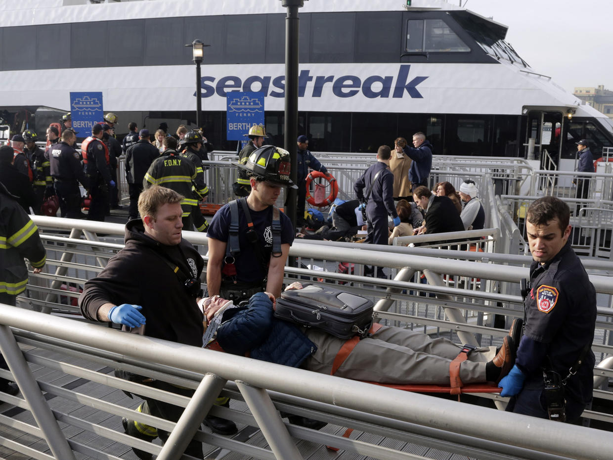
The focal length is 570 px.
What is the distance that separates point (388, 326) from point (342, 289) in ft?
2.08

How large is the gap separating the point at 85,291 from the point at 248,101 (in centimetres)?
977

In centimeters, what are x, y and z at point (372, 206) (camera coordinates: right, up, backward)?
(92, 32, -791)

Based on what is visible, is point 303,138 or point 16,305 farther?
point 303,138

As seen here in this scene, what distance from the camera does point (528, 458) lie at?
5.58ft

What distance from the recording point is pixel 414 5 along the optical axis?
17578mm

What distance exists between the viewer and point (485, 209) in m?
10.3

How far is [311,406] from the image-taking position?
2018 millimetres

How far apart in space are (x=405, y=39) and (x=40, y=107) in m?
14.0

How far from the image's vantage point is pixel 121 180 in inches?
557

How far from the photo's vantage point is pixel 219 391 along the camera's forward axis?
209cm

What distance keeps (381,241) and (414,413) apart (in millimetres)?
6306

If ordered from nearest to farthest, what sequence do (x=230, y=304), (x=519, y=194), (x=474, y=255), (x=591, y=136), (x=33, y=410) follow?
(x=33, y=410), (x=230, y=304), (x=474, y=255), (x=519, y=194), (x=591, y=136)

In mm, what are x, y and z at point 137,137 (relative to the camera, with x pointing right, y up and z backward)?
(-3869, 2113, -13141)

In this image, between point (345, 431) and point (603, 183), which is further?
point (603, 183)

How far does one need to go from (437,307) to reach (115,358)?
2712 millimetres

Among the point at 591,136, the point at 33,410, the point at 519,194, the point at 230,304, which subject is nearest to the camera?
the point at 33,410

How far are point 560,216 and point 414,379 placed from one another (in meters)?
1.08

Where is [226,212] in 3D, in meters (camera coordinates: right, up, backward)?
(-0.49, 0.11, -3.53)

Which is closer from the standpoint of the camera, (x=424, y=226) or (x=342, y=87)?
(x=424, y=226)

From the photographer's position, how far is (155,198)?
2842 millimetres

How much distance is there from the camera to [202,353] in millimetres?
2096

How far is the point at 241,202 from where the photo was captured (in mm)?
3557
